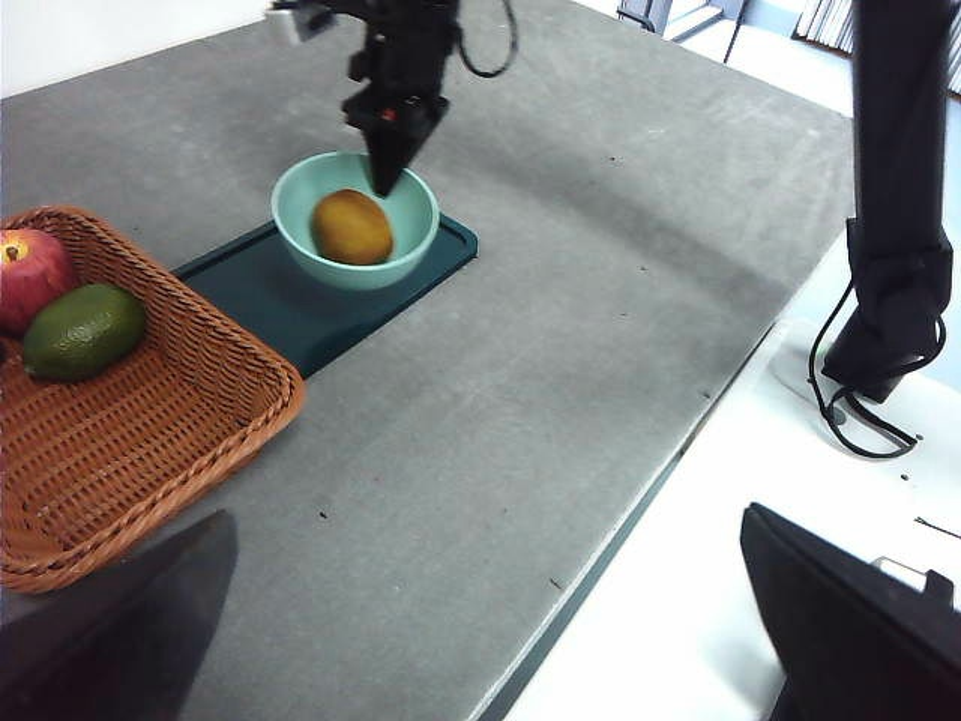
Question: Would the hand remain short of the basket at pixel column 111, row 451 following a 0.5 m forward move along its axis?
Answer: No.

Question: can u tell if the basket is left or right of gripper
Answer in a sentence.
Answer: It's left for the basket.

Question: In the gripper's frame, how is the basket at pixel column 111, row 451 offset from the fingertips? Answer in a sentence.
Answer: You'd move 0.254 m to the left, 0.145 m down and 0.301 m forward.

